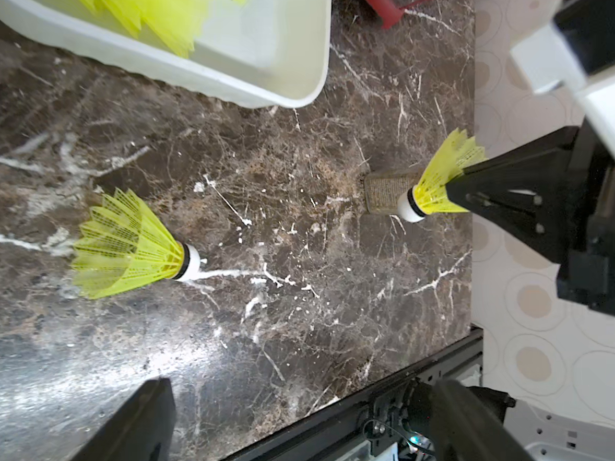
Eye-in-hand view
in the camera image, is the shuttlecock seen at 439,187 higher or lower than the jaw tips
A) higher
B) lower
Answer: A
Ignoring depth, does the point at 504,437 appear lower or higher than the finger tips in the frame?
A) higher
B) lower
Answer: B
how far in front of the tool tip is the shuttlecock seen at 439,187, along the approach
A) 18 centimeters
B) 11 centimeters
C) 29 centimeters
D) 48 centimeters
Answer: A
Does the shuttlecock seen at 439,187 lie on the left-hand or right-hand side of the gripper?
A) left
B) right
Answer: B
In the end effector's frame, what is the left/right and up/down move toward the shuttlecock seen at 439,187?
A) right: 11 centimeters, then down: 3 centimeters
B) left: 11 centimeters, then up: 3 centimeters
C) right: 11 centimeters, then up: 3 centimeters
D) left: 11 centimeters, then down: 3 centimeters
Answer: A
